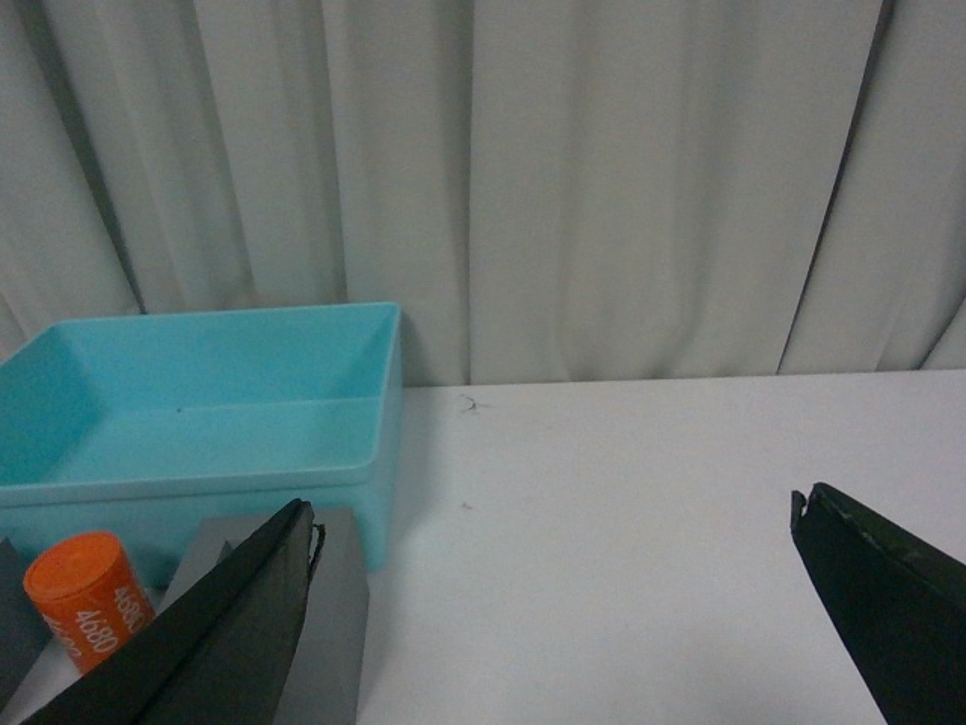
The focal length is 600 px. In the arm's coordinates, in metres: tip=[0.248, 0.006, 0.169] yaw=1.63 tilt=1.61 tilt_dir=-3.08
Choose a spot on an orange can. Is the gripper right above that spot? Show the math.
Orange can: at (82, 585)
Where the gripper would land: below the picture
Offset right in the picture ≈ -0.224 m
Offset up in the picture ≈ 0.144 m
Picture right, in the arm's axes = (cos(yaw), sin(yaw)) = (cos(1.63), sin(1.63)) = (-0.059, 0.998)
Picture up, in the arm's axes = (-sin(yaw), cos(yaw)) = (-0.998, -0.059)
Move = offset right × picture right + offset up × picture up = -0.224 × (-0.059, 0.998) + 0.144 × (-0.998, -0.059) = (-0.130, -0.232) m
New position = tip + move = (0.248, 0.006) + (-0.130, -0.232) = (0.118, -0.226) m
Distance to move = √((-0.130)² + (-0.232)²) = 0.266 m
Lined up (within 0.02 m)? 0.266 ≥ 0.02, so no
